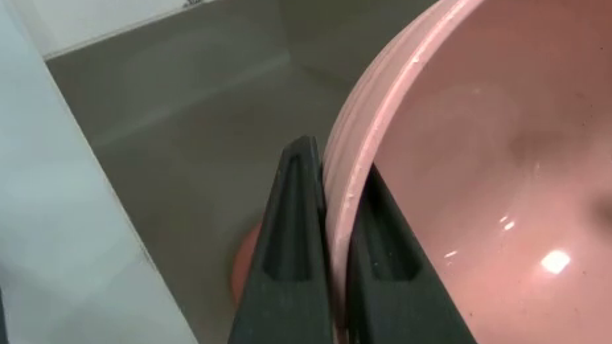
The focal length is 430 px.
Question: Work out whether pixel [279, 131] or pixel [238, 85] is the more distant one. Reply in plain English.
Answer: Seen from the camera, of pixel [279, 131] and pixel [238, 85] the further one is pixel [238, 85].

Question: What's the as-the-crow-flies distance from pixel [217, 148] to pixel [436, 129]? Reply in plain English.
Answer: The straight-line distance between pixel [217, 148] and pixel [436, 129] is 44.5 centimeters.

Question: Pixel [493, 131] is it farther from camera than pixel [573, 7]?
Answer: yes

Question: How much distance separates the camera from pixel [591, 221]? Reply in plain English.
Answer: The estimated depth of pixel [591, 221] from the camera is 16.6 centimeters.

Question: What's the depth to pixel [217, 148]? Reply in plain English.
Answer: The depth at pixel [217, 148] is 56.2 centimeters.

